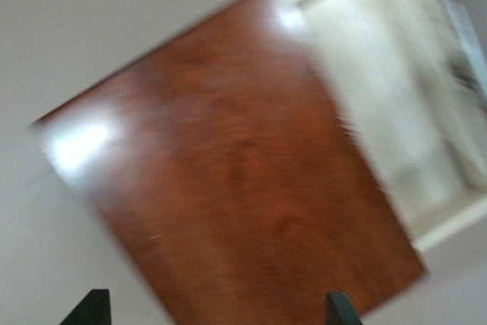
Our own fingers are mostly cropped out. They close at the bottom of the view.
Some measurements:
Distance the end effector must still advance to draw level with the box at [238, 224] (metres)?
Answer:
0.197
